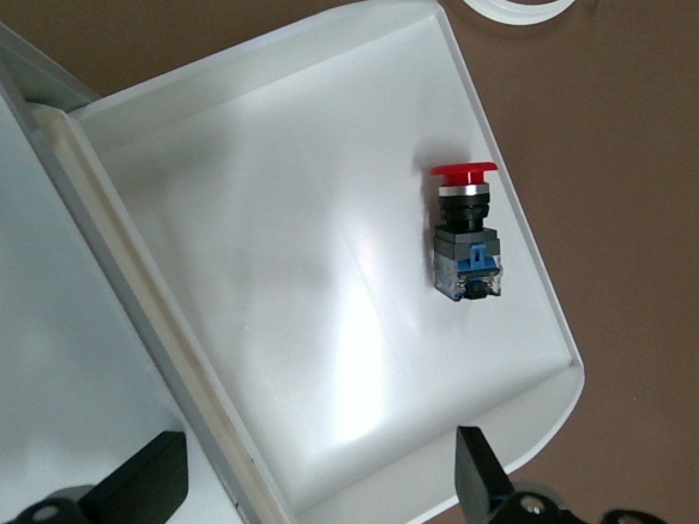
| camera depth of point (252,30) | 411 millimetres |
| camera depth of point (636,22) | 455 millimetres |
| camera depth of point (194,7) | 404 millimetres |
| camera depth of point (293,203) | 286 millimetres |
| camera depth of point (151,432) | 150 millimetres |
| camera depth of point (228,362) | 286 millimetres |
